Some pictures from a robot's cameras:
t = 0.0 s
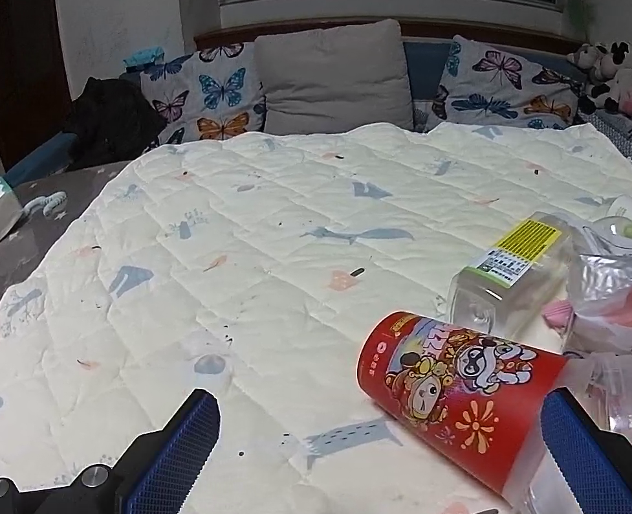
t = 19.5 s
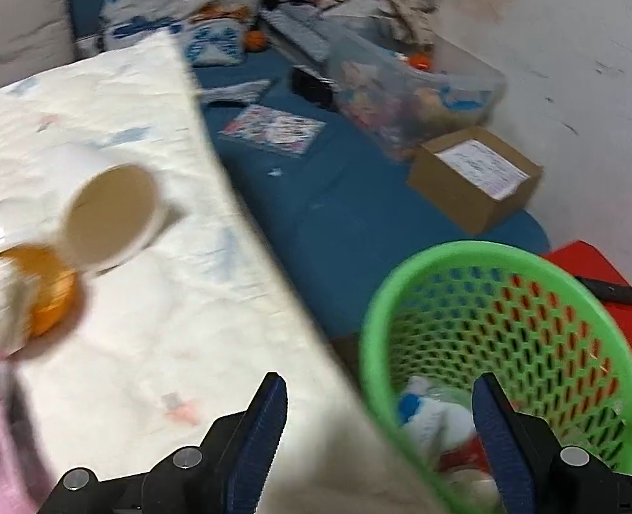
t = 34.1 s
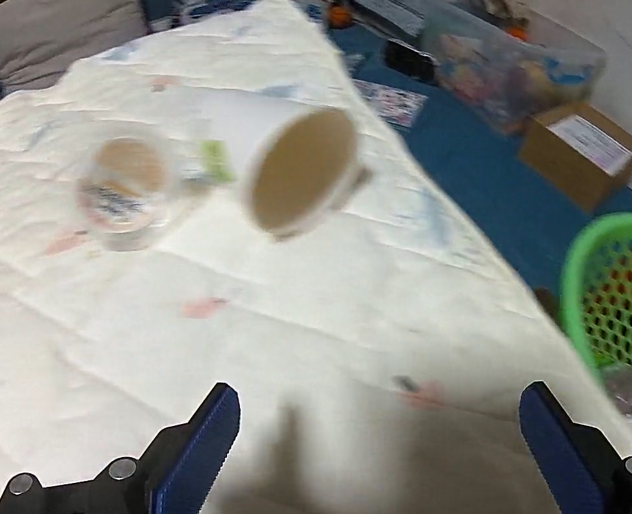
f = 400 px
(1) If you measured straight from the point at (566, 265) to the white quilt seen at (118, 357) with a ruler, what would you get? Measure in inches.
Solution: 11.3
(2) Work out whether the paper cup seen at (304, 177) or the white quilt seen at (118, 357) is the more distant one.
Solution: paper cup
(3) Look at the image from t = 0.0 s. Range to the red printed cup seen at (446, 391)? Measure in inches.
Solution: 6.7
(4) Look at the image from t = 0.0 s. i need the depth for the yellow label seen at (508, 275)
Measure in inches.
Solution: 9.1
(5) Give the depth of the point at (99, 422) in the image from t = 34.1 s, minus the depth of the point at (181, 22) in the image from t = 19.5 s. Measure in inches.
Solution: -40.3
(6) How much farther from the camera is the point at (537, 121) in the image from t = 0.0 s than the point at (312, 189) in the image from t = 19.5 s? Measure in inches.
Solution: 19.9
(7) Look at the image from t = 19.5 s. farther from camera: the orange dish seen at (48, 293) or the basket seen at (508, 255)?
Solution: basket
